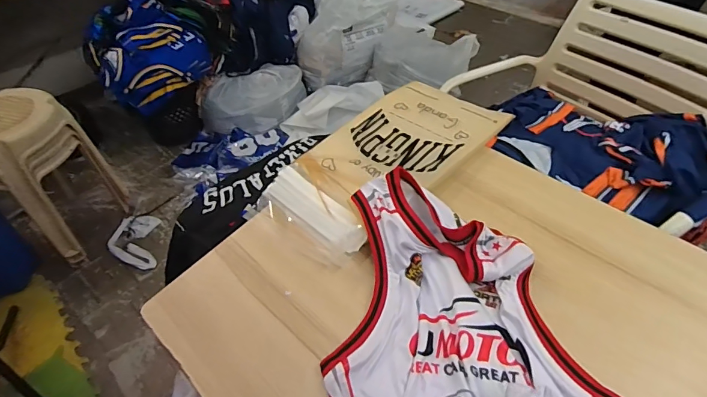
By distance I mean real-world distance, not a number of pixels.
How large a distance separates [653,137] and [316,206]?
741 mm

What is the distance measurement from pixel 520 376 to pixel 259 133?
5.059 feet

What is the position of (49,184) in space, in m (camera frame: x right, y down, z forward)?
(-1.203, -0.056, 1.550)

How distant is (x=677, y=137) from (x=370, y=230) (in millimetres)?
712

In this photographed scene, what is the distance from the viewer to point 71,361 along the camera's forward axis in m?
1.17

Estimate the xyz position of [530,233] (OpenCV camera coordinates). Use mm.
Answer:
(258, 51, 623)

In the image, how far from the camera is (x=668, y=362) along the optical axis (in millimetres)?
504

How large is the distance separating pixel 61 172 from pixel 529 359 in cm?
179.4

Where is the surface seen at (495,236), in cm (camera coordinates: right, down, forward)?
(19.8, 5.2, 59.2)

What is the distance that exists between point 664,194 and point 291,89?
1.45m

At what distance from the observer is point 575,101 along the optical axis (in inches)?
42.06

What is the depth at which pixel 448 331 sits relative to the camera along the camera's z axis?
0.53 m

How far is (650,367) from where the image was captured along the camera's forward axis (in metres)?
0.50

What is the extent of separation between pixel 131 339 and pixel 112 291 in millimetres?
184

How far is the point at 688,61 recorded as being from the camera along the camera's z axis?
89.3 centimetres

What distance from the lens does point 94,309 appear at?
50.86 inches

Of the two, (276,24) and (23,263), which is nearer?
(23,263)

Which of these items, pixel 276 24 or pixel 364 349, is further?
pixel 276 24

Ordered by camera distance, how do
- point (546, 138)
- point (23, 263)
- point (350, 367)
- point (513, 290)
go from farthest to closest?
point (23, 263) > point (546, 138) > point (513, 290) > point (350, 367)

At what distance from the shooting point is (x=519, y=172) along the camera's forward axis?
2.303 ft

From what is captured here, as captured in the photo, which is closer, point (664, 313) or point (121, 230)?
point (664, 313)

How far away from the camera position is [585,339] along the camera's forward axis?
527mm

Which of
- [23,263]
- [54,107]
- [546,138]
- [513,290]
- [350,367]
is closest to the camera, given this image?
[350,367]
